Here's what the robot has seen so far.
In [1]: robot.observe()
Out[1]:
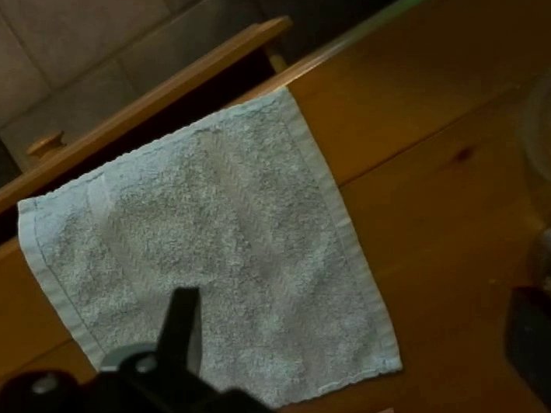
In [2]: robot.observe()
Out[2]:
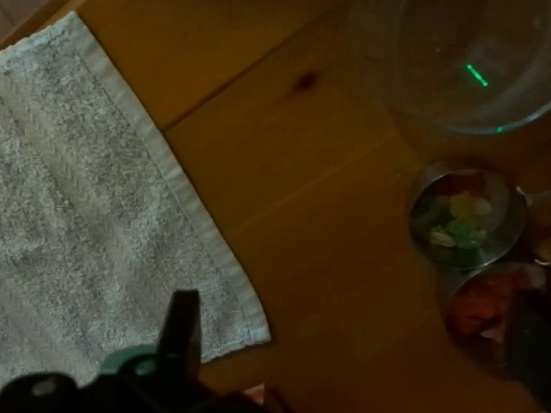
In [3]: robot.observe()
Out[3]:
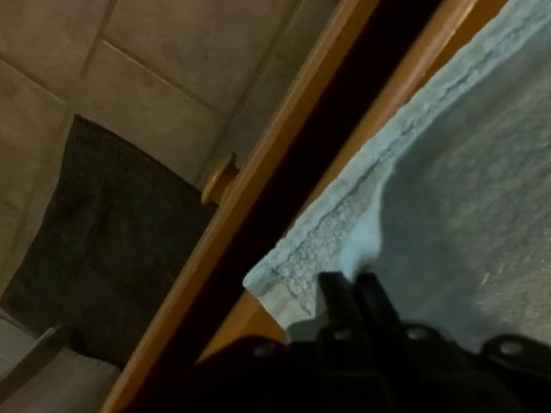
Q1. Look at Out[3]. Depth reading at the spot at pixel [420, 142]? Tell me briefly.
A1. 7.6 inches.

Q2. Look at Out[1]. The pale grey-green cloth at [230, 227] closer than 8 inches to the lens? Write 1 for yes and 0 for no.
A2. 0

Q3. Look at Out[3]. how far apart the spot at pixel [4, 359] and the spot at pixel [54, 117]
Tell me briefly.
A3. Just about 23.7 inches.

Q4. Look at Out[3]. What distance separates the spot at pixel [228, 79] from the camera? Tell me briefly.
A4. Looks like 44.2 inches.

